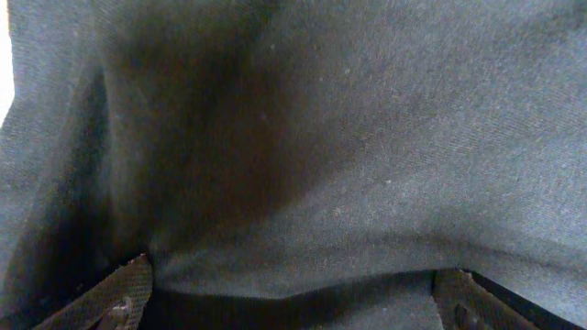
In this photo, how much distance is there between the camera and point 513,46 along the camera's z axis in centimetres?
8.0

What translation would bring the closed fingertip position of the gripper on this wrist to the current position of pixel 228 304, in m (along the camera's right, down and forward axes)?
(-0.020, 0.011, 0.001)

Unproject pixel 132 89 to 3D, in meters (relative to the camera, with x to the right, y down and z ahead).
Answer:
(-0.047, -0.022, 0.086)

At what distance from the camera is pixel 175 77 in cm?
8.5

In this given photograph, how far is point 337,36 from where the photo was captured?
0.08m

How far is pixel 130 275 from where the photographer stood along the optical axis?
0.08m

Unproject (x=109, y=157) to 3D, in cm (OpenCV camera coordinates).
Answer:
(-5.7, -0.3, 9.1)

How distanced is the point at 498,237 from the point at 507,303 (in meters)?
0.03

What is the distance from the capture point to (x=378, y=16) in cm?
7.9

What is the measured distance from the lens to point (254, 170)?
88 millimetres

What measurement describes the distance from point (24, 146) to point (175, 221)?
1.94 inches

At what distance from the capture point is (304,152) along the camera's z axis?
0.09 meters

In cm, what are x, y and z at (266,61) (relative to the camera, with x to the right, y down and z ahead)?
(-0.8, -2.9, 8.3)

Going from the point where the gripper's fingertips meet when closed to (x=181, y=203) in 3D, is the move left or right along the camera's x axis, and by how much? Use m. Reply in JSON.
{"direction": "left", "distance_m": 0.033}

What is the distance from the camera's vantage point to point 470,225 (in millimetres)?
90

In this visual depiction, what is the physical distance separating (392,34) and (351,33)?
11 mm

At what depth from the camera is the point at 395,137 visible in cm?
8.5

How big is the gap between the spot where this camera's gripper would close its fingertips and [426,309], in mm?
45

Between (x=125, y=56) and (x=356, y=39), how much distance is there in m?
0.07

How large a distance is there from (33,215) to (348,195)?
0.10m

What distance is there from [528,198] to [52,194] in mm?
141
